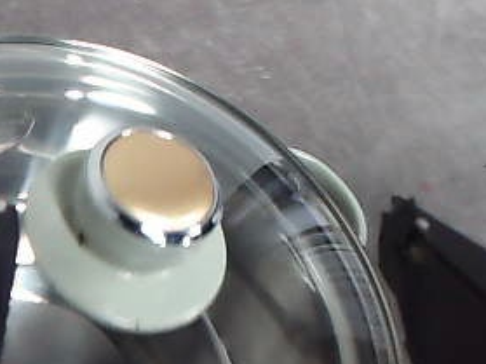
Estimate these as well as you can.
Prompt: How much is the width of the knob located at (141, 204)?
Response: 6.0 cm

